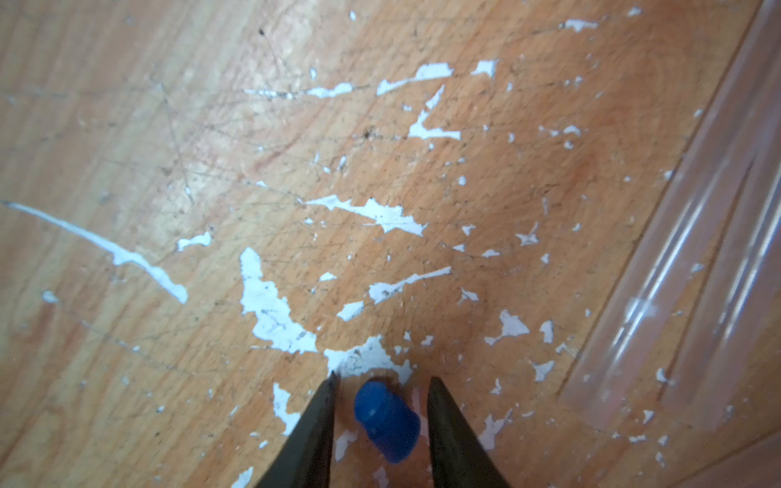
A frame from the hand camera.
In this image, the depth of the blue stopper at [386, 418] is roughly 3.4 inches.
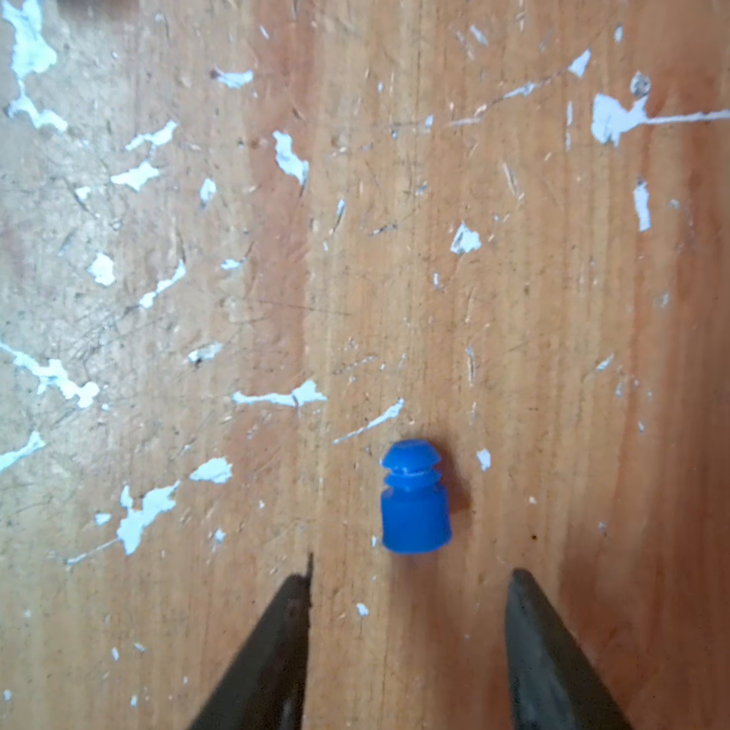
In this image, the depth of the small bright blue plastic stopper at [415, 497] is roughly 4.5 inches.
